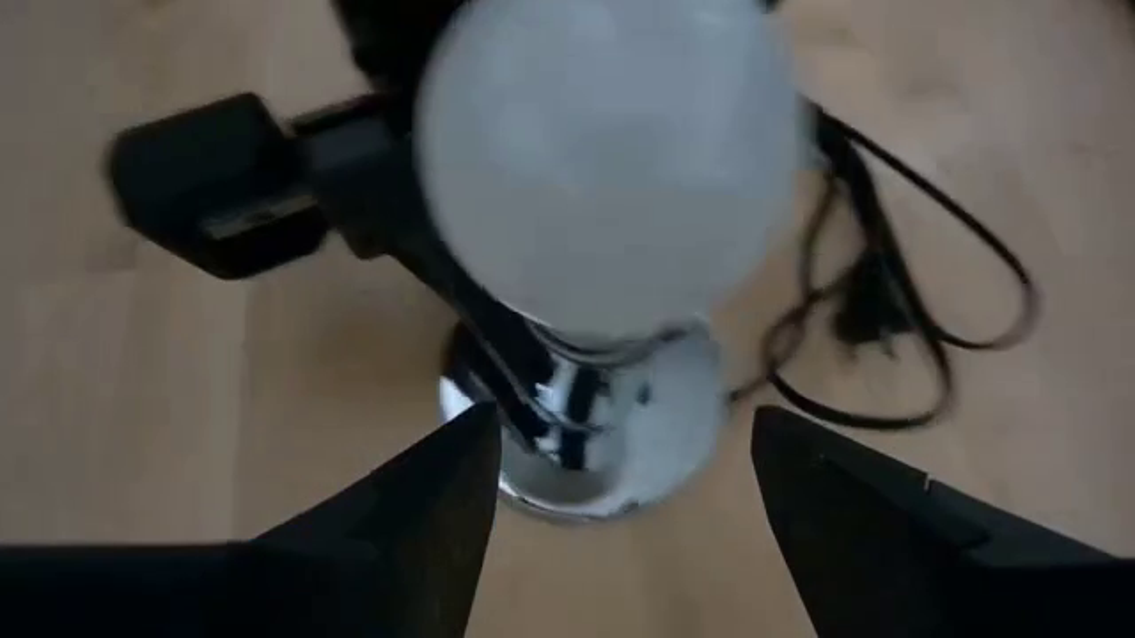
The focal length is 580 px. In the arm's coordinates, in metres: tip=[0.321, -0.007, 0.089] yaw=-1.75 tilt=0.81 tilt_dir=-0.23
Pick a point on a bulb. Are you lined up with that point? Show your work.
Bulb: at (609, 140)
Going straight down, the gripper lands at: (592, 496)
Gap right in the picture ≈ -0.007 m, ignoring height (the point only appears right of the landing spot because of the viewpoint)
Gap up in the picture ≈ 0.024 m
Picture right, in the arm's axes = (cos(yaw), sin(yaw)) = (cos(-1.75), sin(-1.75)) = (-0.178, -0.984)
Picture up, in the arm's axes = (-sin(yaw), cos(yaw)) = (0.984, -0.178)
Move = gap right × picture right + gap up × picture up = -0.007 × (-0.178, -0.984) + 0.024 × (0.984, -0.178) = (0.025, 0.003) m
Goal = tip + move = (0.321, -0.007) + (0.025, 0.003) = (0.346, -0.004) m
Length of the move = √(0.025² + 0.003²) = 0.025 m
Lined up (within 0.02 m)? 0.025 ≥ 0.02, so no
